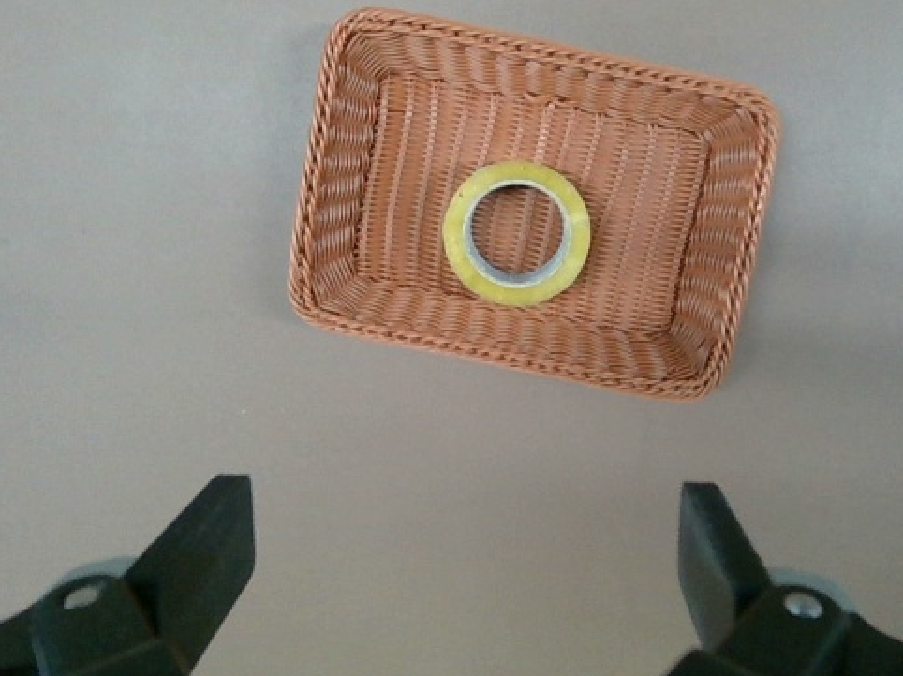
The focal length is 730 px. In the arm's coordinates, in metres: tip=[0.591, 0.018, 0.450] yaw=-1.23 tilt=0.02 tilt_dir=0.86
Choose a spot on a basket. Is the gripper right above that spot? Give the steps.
Basket: at (735, 238)
Spot straight below the gripper: (506, 287)
Gap right in the picture ≈ 0.176 m
Gap up in the picture ≈ 0.036 m
Picture right, in the arm's axes = (cos(yaw), sin(yaw)) = (cos(-1.23), sin(-1.23)) = (0.334, -0.942)
Picture up, in the arm's axes = (-sin(yaw), cos(yaw)) = (0.942, 0.334)
Move = gap right × picture right + gap up × picture up = 0.176 × (0.334, -0.942) + 0.036 × (0.942, 0.334) = (0.093, -0.154) m
Goal = tip + move = (0.591, 0.018) + (0.093, -0.154) = (0.684, -0.136) m
Distance to move = √(0.093² + (-0.154)²) = 0.180 m
Lined up (within 0.02 m)? 0.180 ≥ 0.02, so no
